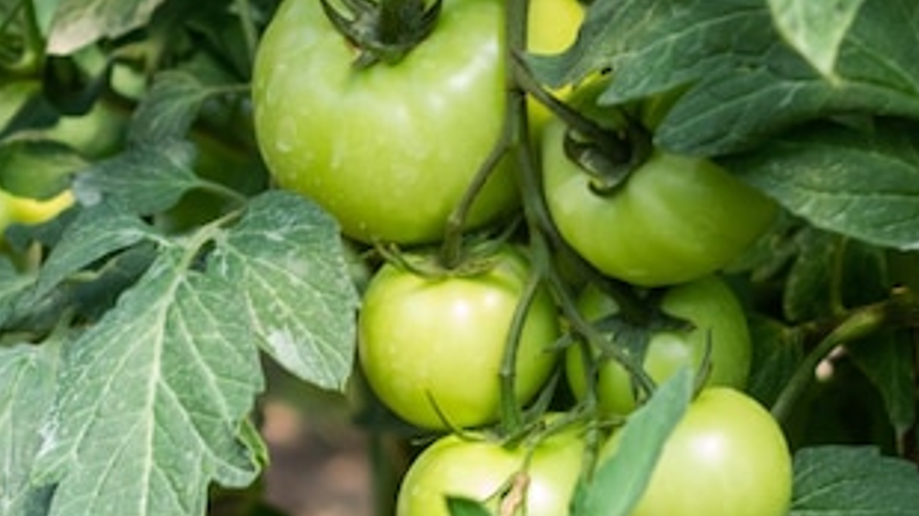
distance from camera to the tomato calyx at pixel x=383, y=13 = 726 mm.
